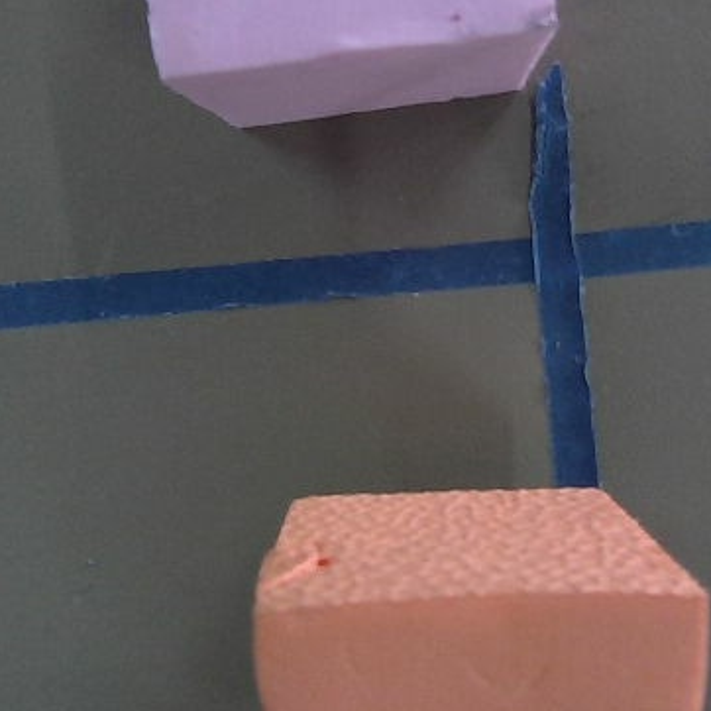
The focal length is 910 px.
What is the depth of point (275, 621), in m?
0.106
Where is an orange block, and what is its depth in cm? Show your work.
Position in the image: (495, 601)
Edge pixels: (256, 603), (708, 603)
Size in pixels = 708 - 256 = 452 px
Actual size ≈ 5.2 cm
Depth = focal length × actual size / size in pixels = 910 × 5.2 / 452 = 10.5 cm
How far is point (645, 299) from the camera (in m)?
0.194
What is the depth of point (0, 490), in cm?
19.7
